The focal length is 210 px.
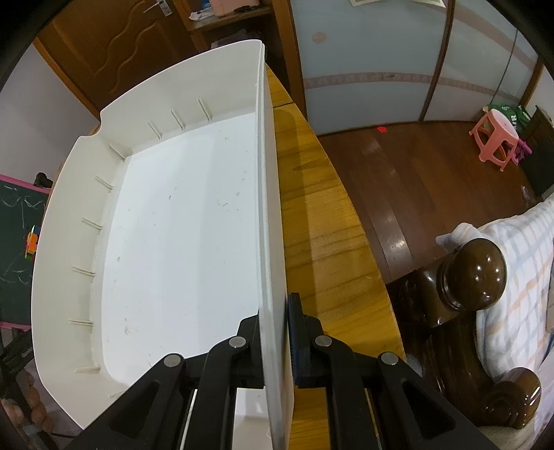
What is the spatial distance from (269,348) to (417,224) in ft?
3.047

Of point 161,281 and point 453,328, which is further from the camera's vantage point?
point 453,328

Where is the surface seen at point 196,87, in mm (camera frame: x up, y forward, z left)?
(156, 157, 83)

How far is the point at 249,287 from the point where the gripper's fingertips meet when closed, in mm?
28

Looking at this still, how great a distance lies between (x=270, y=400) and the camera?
0.061 m

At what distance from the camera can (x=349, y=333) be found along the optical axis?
127 millimetres

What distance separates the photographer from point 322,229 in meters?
0.151

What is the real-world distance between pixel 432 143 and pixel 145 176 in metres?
1.331

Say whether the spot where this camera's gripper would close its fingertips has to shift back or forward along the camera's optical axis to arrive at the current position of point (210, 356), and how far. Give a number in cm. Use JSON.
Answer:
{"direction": "back", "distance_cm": 6.1}

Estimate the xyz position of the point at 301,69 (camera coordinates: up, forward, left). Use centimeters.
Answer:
(66.8, 60.7, -8.1)

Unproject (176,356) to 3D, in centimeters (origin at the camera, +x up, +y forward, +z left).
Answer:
(-4.2, 6.6, 3.9)

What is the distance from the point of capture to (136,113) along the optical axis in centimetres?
16.4

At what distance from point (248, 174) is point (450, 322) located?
1.536ft

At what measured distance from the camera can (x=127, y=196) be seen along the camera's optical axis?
0.192m

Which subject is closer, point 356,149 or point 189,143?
point 189,143

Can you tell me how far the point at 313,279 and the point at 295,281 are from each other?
0.012m

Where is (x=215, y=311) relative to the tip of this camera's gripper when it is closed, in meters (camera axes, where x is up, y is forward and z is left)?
(-0.012, 0.016, 0.048)

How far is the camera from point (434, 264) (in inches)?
12.11

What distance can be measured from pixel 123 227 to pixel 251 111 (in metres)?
0.181

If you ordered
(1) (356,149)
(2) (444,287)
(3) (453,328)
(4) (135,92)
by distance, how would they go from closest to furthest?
(4) (135,92) → (2) (444,287) → (3) (453,328) → (1) (356,149)

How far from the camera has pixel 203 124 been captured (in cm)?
20.4

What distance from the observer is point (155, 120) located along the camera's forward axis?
18.2 centimetres

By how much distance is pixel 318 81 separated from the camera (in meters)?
0.675

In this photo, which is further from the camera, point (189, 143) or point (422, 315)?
point (422, 315)

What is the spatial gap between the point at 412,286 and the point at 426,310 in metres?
0.058

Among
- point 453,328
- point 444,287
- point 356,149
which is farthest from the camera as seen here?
point 356,149

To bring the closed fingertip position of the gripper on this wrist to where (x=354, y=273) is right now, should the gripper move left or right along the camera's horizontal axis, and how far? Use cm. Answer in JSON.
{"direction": "right", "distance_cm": 4.9}
